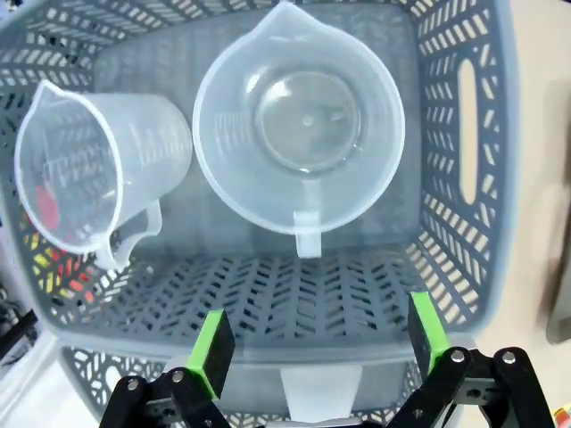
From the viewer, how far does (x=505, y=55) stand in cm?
10.9

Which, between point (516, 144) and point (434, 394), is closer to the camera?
point (434, 394)

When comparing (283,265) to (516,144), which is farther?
(283,265)

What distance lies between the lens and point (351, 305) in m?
0.201

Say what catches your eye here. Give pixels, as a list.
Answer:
- measuring beaker [299,120]

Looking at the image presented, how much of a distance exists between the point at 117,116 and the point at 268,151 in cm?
12.6

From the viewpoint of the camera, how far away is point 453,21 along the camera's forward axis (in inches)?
5.78

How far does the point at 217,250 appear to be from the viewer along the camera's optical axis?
284 millimetres

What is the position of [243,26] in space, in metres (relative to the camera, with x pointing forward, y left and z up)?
(0.222, 0.035, 0.152)

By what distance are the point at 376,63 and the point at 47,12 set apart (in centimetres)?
19.6

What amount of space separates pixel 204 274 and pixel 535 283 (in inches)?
13.39

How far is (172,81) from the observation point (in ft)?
0.787

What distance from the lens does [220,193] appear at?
0.150 m

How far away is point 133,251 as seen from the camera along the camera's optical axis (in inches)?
11.40

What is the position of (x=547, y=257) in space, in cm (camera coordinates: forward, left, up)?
(26.5, -27.7, -4.1)

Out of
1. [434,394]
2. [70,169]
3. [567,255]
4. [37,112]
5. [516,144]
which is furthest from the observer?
[567,255]

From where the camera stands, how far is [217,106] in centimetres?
15.5

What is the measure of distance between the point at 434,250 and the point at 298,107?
5.93 inches
